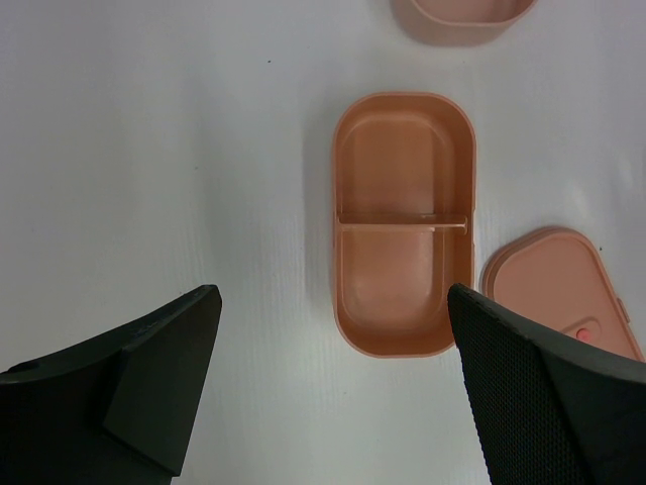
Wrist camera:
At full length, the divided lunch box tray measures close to 19.3 cm.
